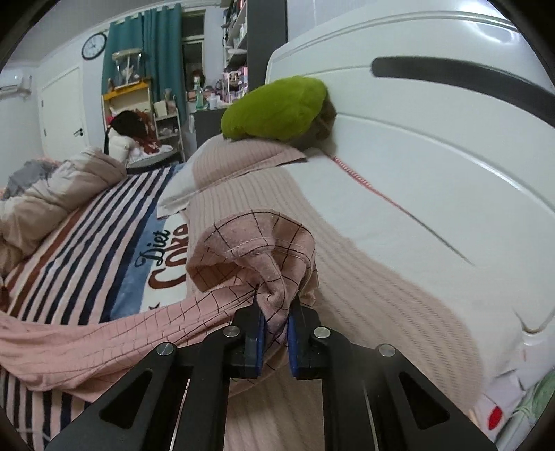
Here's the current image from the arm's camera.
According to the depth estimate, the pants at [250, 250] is 10.5 cm from the camera.
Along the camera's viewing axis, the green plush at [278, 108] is 47.9 cm out.
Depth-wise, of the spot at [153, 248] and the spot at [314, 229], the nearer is the spot at [314, 229].
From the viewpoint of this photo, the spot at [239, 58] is 140.0 cm away.
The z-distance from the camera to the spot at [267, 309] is 9.9 cm.
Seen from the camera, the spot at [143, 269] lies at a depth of 40.2 cm.
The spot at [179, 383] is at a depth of 6.0 cm.
